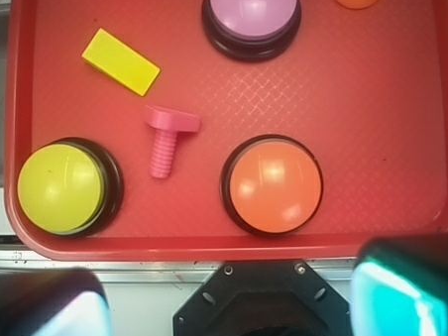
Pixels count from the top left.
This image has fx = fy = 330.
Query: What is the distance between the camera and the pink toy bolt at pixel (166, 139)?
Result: 0.268m
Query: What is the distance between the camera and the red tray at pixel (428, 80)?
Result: 0.297m
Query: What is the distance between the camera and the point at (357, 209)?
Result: 0.289m
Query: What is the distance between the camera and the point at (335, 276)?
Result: 0.287m
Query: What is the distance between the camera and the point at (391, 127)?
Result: 0.294m
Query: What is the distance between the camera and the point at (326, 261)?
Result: 0.288m
